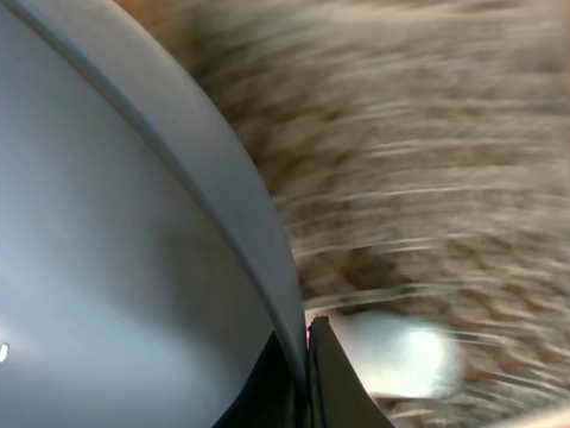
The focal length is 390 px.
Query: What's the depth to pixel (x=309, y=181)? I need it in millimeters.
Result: ~370 millimeters
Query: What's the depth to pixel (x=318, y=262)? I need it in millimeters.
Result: ~357 millimeters
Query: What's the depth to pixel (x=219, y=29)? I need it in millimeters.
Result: ~374 millimeters
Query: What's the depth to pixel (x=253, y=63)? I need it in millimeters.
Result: ~373 millimeters
